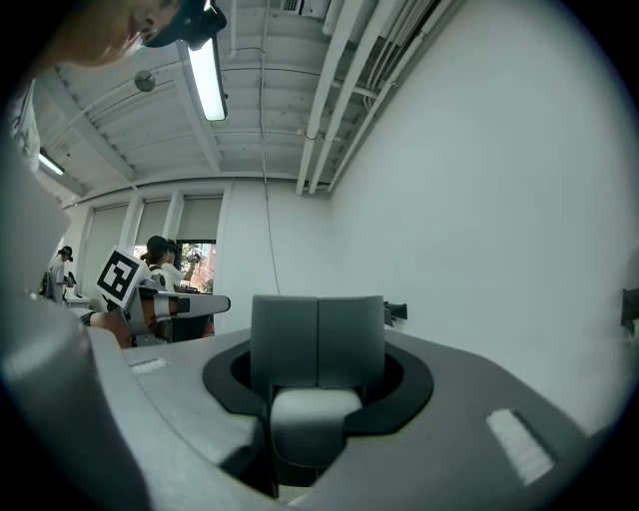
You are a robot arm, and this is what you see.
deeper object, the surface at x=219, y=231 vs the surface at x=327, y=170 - the surface at x=327, y=170
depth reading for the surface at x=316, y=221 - 7 ft
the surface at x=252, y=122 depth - 4 ft
